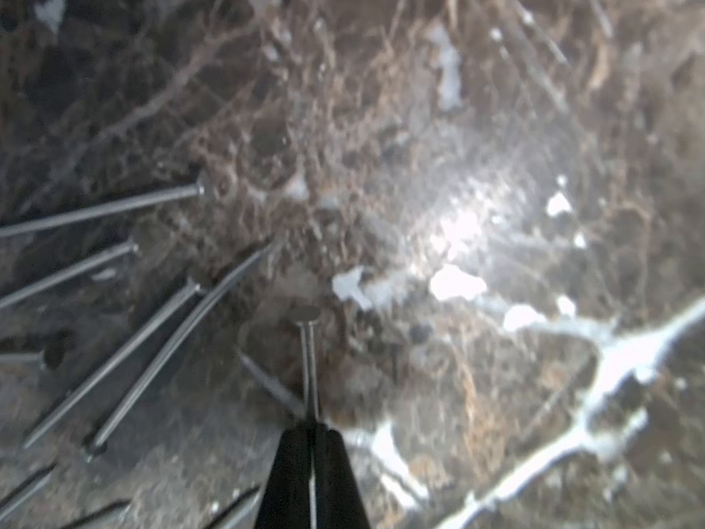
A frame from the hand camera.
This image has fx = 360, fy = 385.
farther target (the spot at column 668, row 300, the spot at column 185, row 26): spot at column 668, row 300
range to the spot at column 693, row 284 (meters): 0.097
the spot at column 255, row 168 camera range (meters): 0.076
